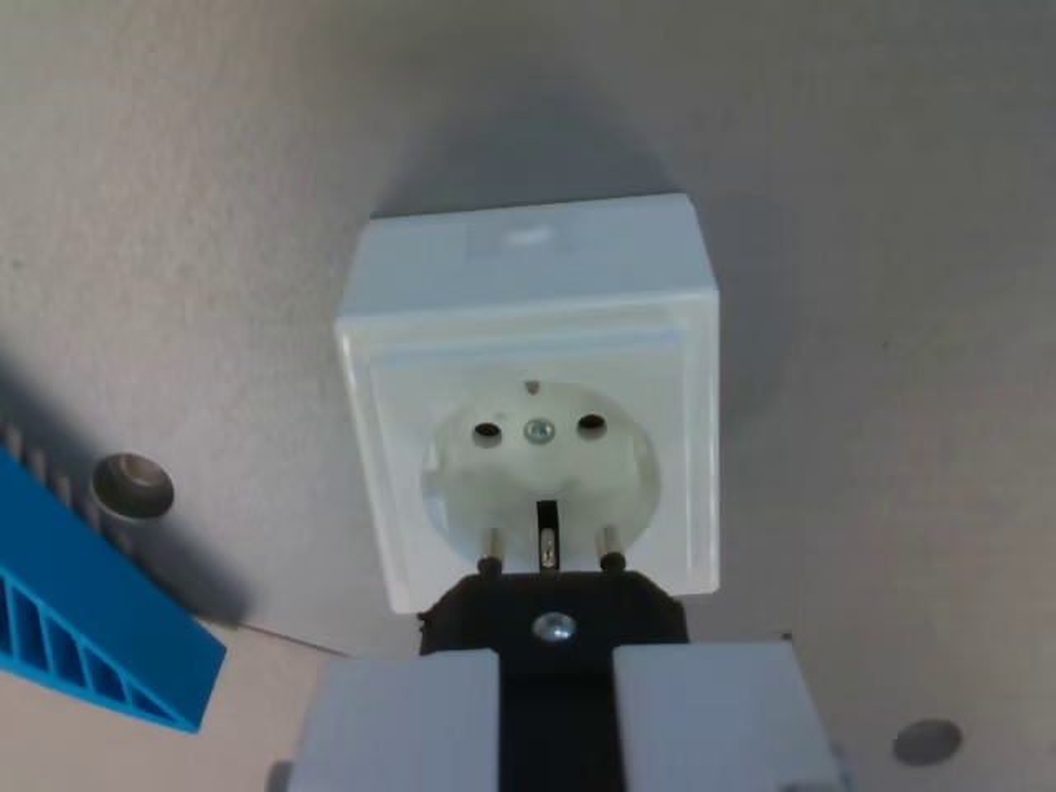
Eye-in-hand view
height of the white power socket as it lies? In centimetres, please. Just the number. 4.9
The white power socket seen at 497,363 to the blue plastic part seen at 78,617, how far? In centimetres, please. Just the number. 11.3
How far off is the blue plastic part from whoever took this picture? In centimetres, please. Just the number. 20.8
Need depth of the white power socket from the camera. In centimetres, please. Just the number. 15.7
